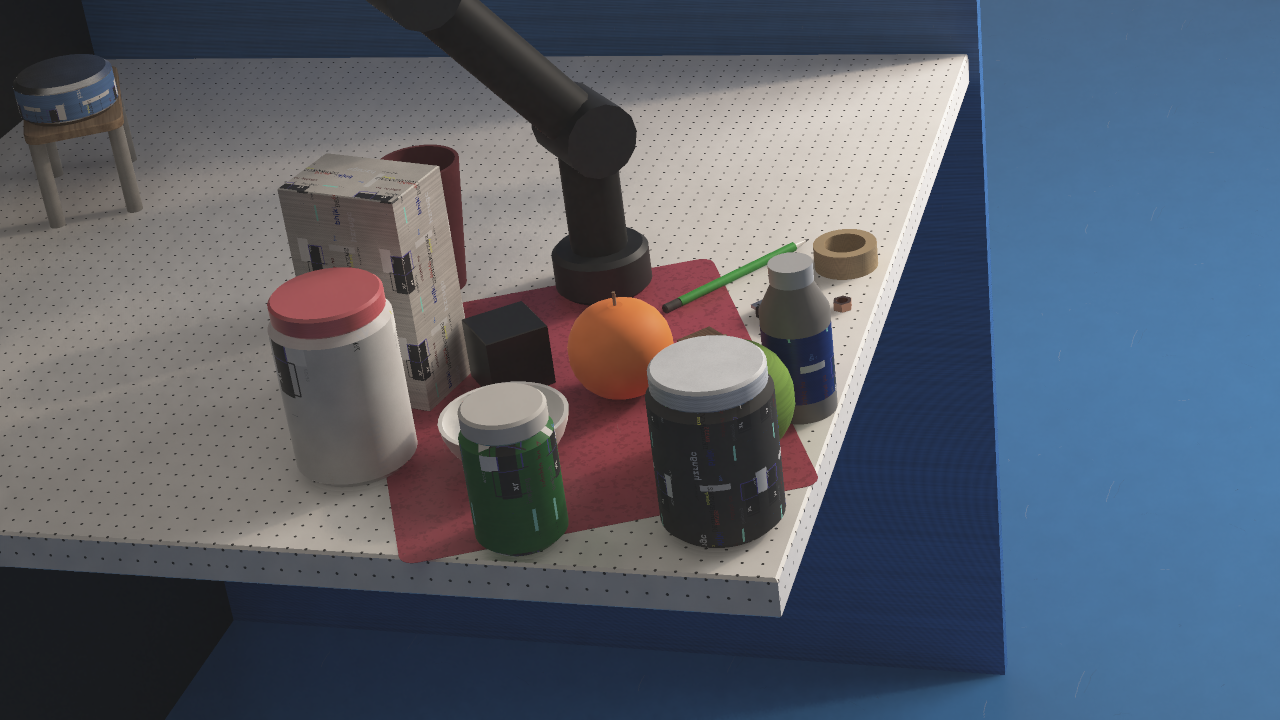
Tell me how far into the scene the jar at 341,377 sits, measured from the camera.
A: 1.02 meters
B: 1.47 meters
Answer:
B
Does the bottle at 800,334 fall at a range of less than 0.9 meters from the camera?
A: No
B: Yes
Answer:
A
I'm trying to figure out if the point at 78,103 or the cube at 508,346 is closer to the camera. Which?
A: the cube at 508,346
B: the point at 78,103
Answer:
A
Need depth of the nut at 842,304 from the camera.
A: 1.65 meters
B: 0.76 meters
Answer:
A
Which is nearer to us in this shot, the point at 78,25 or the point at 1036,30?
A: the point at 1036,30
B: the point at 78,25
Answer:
B
